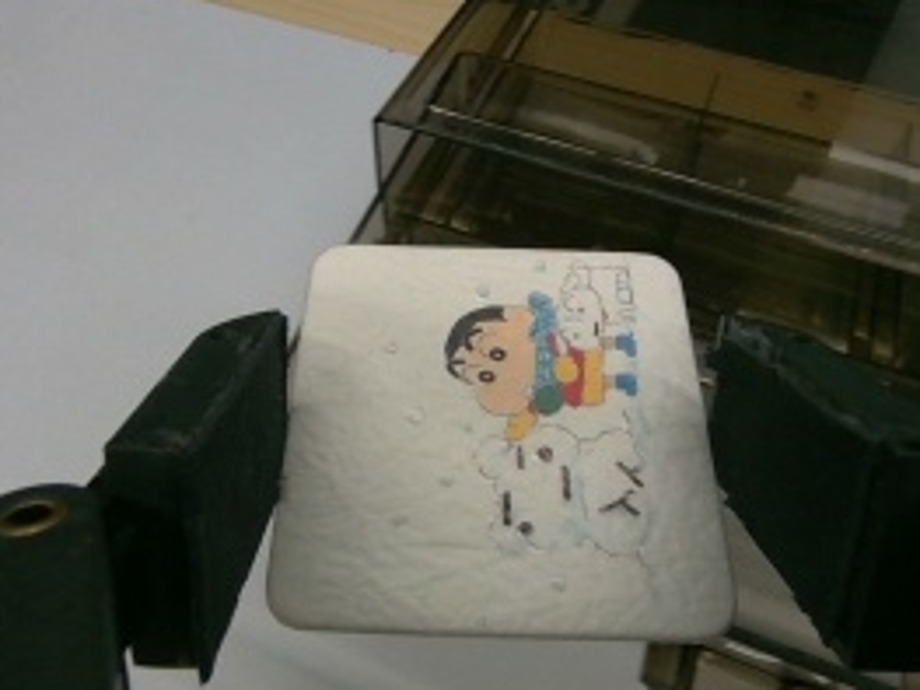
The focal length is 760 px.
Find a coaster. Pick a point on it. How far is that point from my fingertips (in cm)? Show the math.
Where the fingertips would meet: pixel (496, 362), depth ≈ 11.2 cm
Coaster: pixel (501, 432), depth ≈ 9.0 cm
Ahead = object depth - fingertip depth = 9.0 - 11.2 = -2.2 cm
Right of the fingertips ≈ -0.1 cm
Down from the fingertips ≈ 0.7 cm
Total distance = sqrt(ahead^2 + right^2 + down^2) = sqrt((-2.2)^2 + (-0.1)^2 + 0.7^2) = 2.3 cm
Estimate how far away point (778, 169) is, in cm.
28.1
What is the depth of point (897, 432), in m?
0.07
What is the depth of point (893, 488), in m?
0.07
